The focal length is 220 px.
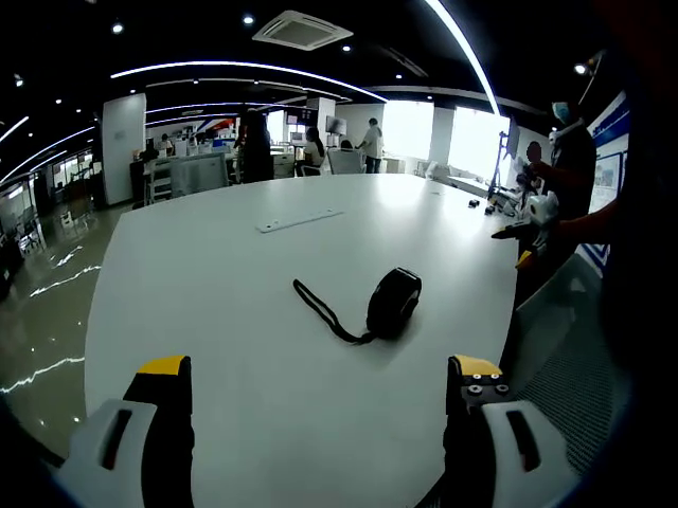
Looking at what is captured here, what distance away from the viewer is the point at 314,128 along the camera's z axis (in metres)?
3.102

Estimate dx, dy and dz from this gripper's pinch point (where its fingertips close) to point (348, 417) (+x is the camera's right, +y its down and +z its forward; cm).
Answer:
(1.5, 10.7, 7.3)

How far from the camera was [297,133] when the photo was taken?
11.279 feet

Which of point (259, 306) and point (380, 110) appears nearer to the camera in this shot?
point (259, 306)

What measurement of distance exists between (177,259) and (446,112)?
19.644 ft

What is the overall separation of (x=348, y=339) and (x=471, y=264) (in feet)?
1.388

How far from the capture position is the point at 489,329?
299 millimetres

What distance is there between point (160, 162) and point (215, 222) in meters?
2.760

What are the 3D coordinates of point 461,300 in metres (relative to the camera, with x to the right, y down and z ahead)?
(0.251, 0.080, 0.369)

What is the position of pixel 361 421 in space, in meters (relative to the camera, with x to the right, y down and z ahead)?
(0.033, 0.169, 0.184)

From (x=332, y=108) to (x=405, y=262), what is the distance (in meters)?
7.221

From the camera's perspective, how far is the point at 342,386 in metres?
0.222

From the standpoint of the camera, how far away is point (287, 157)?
3266mm

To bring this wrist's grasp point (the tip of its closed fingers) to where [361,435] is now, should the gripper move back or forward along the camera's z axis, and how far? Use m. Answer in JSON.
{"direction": "forward", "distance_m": 0.055}

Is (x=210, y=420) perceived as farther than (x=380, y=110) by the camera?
No

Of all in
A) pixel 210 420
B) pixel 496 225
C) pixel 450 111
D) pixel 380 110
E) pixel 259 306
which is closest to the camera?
pixel 210 420

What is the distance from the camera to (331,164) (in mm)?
1557

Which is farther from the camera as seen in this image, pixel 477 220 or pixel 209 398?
pixel 477 220

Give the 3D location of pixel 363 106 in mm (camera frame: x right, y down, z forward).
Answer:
(1014, -4500, 5481)

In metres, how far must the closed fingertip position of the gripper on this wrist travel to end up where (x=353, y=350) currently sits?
0.167

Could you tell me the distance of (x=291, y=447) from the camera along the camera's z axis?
0.505ft

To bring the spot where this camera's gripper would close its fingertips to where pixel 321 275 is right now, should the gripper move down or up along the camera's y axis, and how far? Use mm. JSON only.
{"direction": "up", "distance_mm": 26}

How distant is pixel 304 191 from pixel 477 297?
802mm

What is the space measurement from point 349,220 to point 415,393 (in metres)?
0.535

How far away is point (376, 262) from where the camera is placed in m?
0.464

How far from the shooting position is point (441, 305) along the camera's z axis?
0.355 m

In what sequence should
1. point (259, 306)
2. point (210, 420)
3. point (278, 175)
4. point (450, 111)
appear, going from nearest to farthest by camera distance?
point (210, 420) < point (259, 306) < point (278, 175) < point (450, 111)
